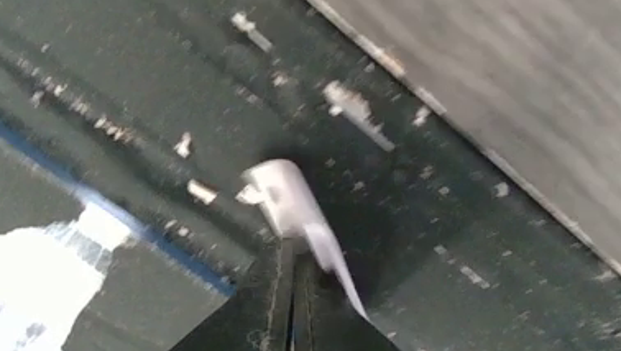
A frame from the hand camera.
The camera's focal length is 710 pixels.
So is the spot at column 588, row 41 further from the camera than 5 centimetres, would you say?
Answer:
Yes.
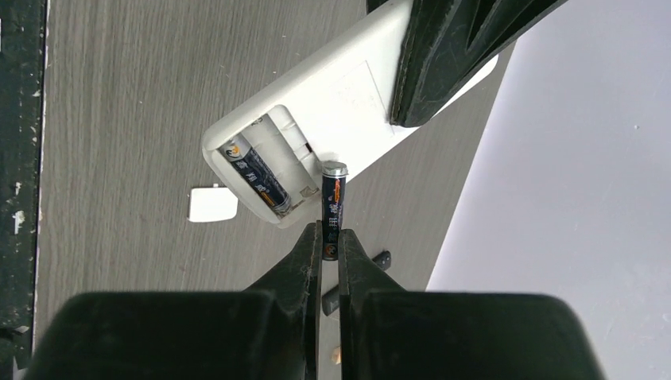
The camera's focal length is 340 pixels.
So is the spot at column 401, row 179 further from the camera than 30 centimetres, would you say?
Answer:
Yes.
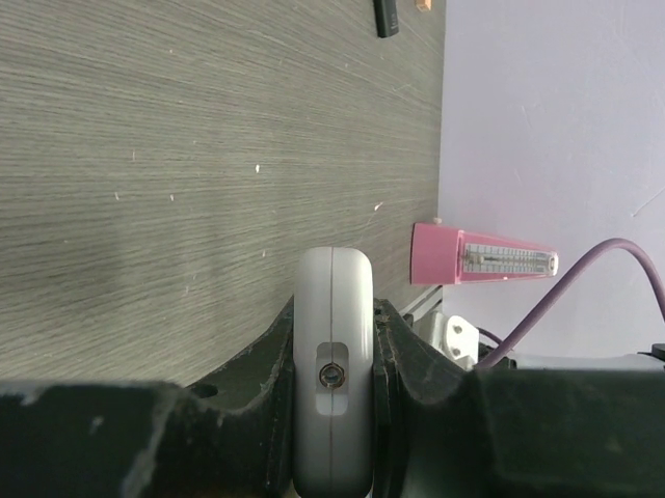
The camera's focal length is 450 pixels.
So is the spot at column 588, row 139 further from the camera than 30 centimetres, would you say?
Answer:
Yes.
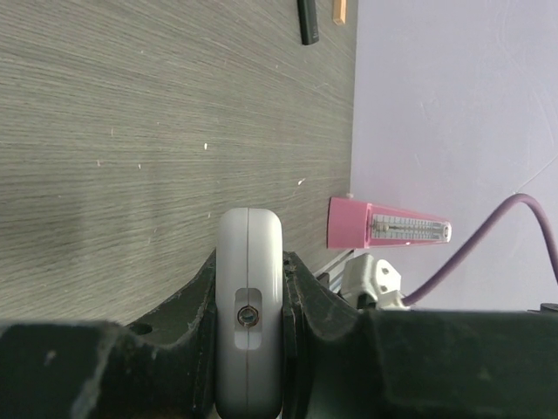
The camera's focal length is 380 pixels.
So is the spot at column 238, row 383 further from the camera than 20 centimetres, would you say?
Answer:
No.
